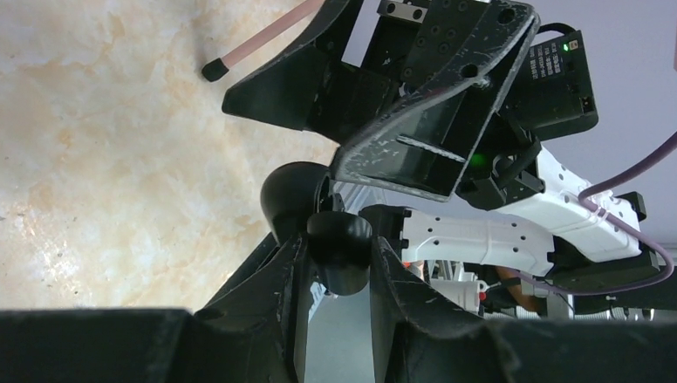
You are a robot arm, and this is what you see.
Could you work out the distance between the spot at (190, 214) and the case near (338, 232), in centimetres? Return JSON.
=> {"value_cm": 30.9}
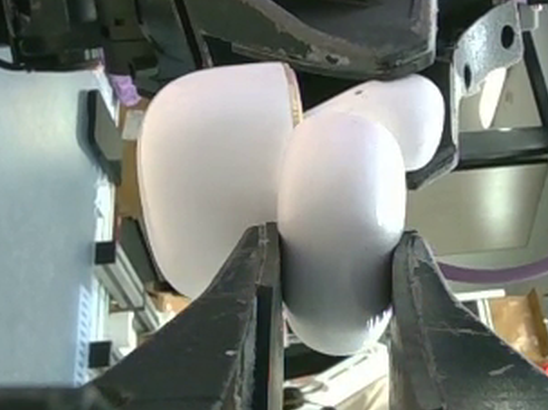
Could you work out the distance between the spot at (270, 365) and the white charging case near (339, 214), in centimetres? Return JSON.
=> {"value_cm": 2.8}
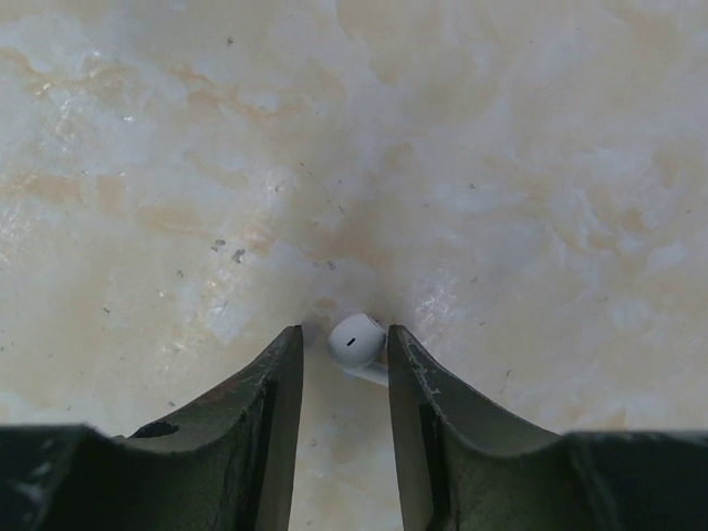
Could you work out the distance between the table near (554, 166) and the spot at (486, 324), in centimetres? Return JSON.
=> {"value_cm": 5.4}
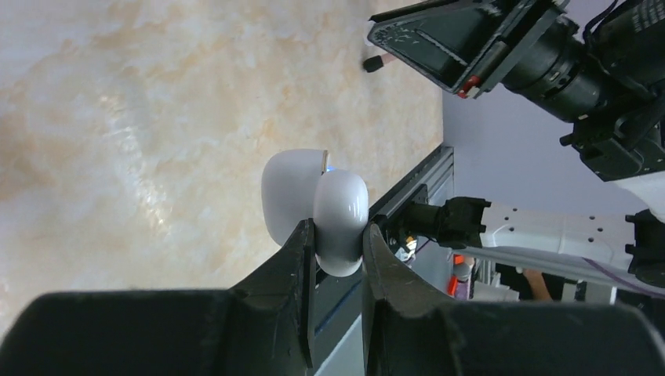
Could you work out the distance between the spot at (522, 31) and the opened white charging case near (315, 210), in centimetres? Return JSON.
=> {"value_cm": 21.3}
